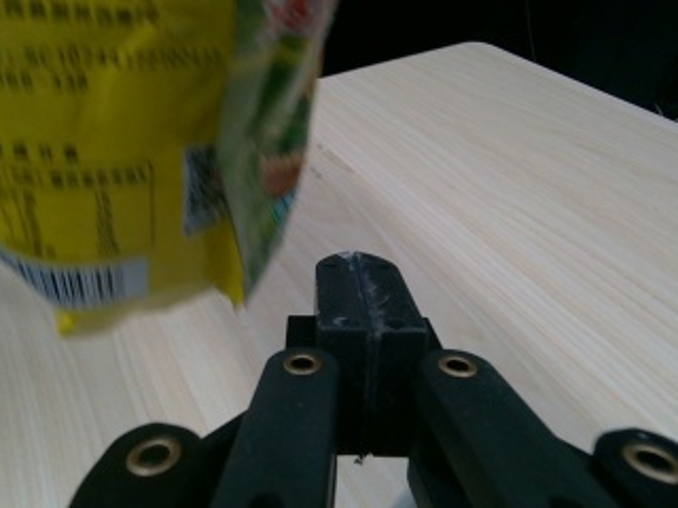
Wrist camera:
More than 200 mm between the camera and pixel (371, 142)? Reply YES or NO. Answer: YES
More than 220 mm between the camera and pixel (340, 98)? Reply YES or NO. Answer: YES
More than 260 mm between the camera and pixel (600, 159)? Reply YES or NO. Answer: YES
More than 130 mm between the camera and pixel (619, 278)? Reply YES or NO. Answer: YES
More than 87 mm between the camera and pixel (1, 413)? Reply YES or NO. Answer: YES
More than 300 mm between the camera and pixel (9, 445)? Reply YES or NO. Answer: NO
